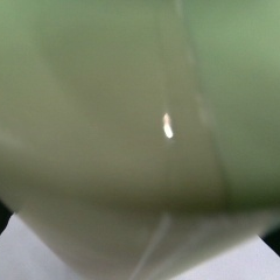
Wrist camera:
What's the camera's distance to the spot at (250, 251)?
~7.8 inches.
What distance is there between the spot at (19, 240) and the spot at (50, 249)?
~1.0 inches.
Along the viewing direction, how far away is the spot at (256, 261)?
~7.6 inches.
Work out how far the spot at (271, 264) is from the camera's viewpoint.
~7.6 inches.
In this picture, how far from the camera is the spot at (12, 244)?
~7.0 inches.
